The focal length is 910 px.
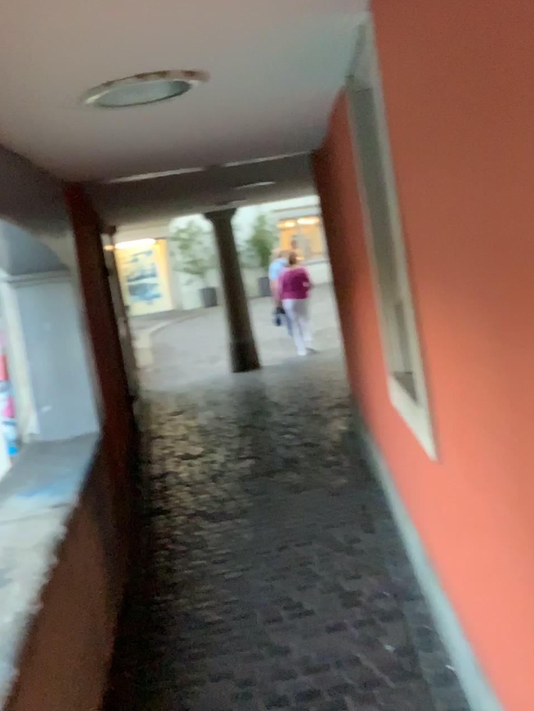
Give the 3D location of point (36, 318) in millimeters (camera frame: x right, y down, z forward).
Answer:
(-1160, -187, 4550)

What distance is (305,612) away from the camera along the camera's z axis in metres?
3.49

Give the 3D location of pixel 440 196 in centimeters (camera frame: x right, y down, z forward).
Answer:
(34, -31, 175)

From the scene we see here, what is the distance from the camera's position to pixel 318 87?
332cm

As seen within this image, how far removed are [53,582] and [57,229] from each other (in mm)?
2190

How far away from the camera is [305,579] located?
384cm

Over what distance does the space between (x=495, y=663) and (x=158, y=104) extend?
2.07m

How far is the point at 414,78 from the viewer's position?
5.57ft

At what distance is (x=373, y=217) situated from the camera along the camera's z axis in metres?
3.05

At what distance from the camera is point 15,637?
2.17 metres

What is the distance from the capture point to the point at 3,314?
14.6 feet

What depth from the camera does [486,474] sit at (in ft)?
5.90

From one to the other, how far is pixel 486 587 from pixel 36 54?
1577 mm

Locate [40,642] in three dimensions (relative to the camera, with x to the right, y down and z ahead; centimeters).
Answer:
(-56, 70, 225)

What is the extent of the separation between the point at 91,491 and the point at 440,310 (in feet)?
7.65

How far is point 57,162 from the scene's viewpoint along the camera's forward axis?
4057 mm
